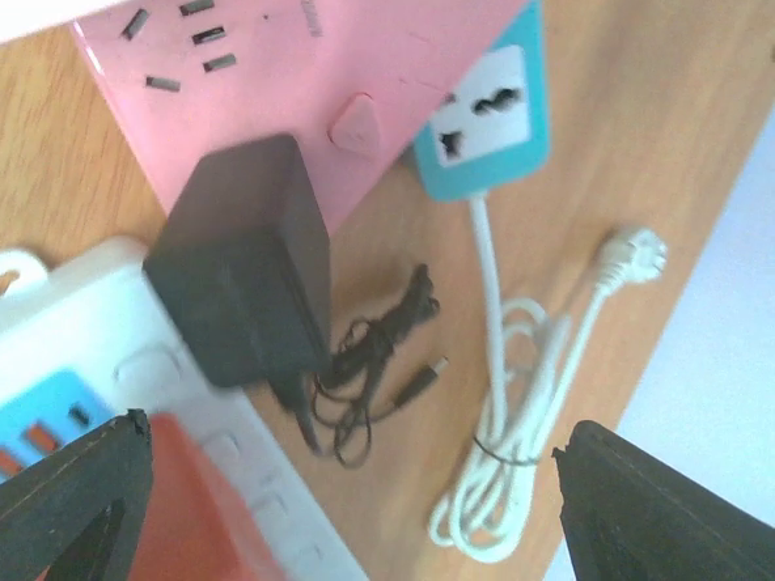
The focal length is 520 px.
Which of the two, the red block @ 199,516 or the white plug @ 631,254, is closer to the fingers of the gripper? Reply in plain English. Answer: For the red block @ 199,516 versus the white plug @ 631,254, the item nearer the tool tip is the red block.
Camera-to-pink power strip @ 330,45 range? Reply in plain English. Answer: Measured from the camera, the pink power strip @ 330,45 is 12.3 cm away.
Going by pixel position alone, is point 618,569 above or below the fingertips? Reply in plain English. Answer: Point 618,569 appears below the fingertips in the picture.
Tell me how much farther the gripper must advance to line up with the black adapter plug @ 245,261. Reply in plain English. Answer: The black adapter plug @ 245,261 lies ahead of the gripper tips, along the gripper axis, by 0.9 cm.
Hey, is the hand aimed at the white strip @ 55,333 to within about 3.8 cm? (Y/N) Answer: N.
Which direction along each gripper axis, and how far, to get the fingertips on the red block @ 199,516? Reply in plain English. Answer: The fingertips will meet the red block @ 199,516 after a gripper-frame move of 3.6 cm left, 3.1 cm down and 0.9 cm forward.
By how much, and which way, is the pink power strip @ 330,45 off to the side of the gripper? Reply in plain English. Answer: Measured left/right from the fingertips, the pink power strip @ 330,45 sits 0.6 cm left.
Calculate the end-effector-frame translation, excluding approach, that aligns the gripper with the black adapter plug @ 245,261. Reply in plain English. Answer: Along its own axes, the gripper should go toward the black adapter plug @ 245,261 by 1.9 cm left and 3.4 cm up.
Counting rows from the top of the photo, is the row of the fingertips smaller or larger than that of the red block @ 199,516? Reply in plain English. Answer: The row number is smaller for the fingertips.
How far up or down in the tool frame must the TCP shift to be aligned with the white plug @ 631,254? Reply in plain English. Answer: In gripper coordinates, the vertical correction needed to align with the white plug @ 631,254 is 5.2 cm down.
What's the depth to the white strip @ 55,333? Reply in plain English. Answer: The camera sees the white strip @ 55,333 at a depth of 12.8 cm.
